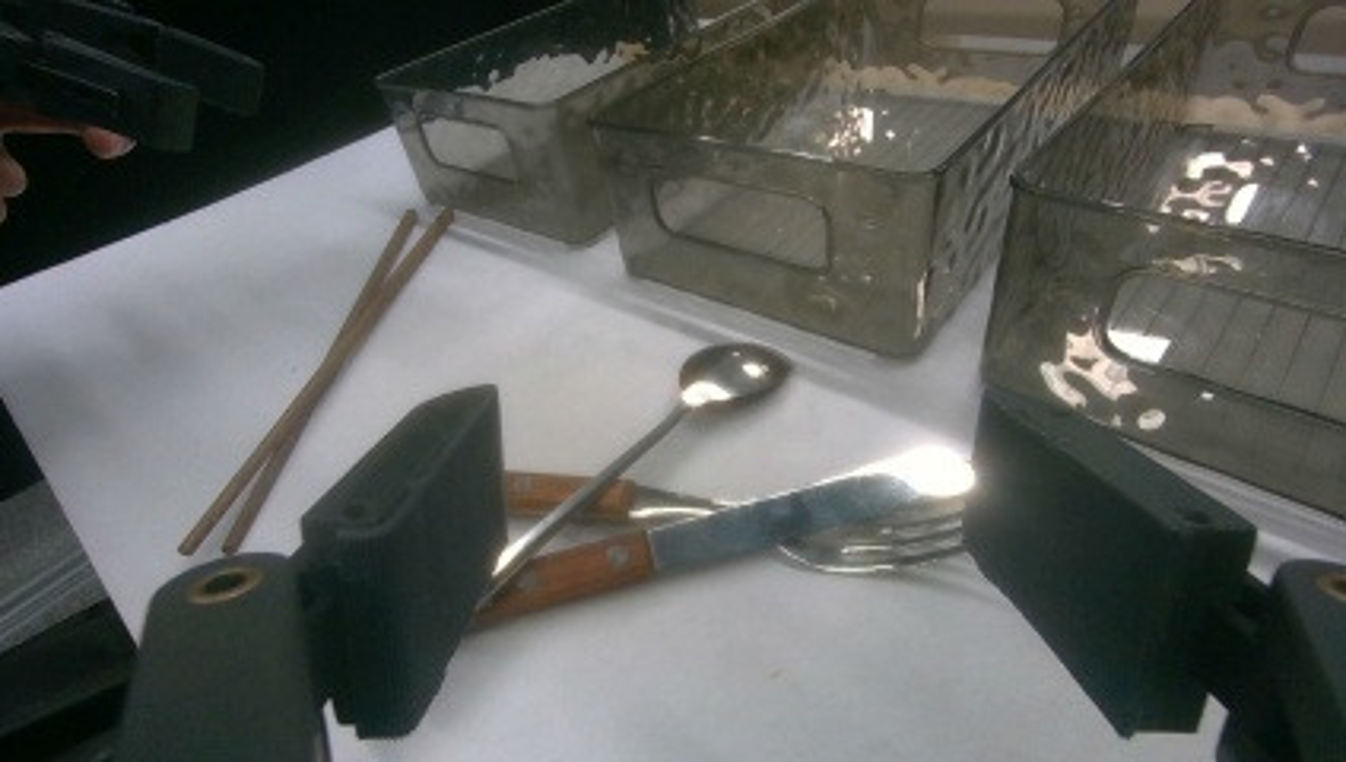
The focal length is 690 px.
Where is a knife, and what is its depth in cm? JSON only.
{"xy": [595, 566], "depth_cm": 19.8}
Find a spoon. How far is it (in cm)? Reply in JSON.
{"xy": [731, 373], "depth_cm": 27.0}
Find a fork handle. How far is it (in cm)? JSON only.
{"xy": [534, 490], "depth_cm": 22.7}
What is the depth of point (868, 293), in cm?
24.9
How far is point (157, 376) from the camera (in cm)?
33.0
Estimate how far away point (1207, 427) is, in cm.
19.6
